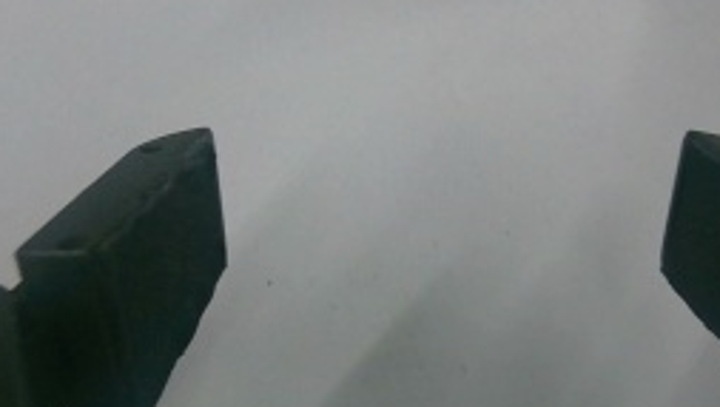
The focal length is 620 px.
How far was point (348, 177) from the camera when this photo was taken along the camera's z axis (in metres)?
0.151

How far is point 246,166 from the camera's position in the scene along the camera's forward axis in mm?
158

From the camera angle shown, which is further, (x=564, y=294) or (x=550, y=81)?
(x=550, y=81)

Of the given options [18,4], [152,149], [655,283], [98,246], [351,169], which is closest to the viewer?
[98,246]

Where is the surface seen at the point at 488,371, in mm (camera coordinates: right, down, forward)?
(25, 33, 120)

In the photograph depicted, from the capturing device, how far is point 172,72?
181 millimetres

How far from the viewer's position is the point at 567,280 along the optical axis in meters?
0.127

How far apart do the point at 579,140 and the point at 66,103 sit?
0.141m

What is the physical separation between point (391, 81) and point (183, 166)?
0.086 m

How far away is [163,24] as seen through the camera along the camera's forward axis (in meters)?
0.194

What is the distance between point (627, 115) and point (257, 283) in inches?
3.81

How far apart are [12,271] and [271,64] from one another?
83mm

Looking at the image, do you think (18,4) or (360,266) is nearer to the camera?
(360,266)

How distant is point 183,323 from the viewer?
0.090 m

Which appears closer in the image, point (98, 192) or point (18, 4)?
point (98, 192)

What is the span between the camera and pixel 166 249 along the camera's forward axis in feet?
0.281

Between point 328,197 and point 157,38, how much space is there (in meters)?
0.083

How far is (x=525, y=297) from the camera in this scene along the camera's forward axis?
127 mm

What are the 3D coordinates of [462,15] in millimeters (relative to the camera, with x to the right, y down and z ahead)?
(29, -54, 174)

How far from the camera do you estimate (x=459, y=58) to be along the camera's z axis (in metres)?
0.166

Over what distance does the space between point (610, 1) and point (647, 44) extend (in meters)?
0.019

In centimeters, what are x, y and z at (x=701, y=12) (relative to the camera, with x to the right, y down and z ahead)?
(9.3, -5.2, 16.0)

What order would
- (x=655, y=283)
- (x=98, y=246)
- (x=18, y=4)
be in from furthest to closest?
(x=18, y=4)
(x=655, y=283)
(x=98, y=246)
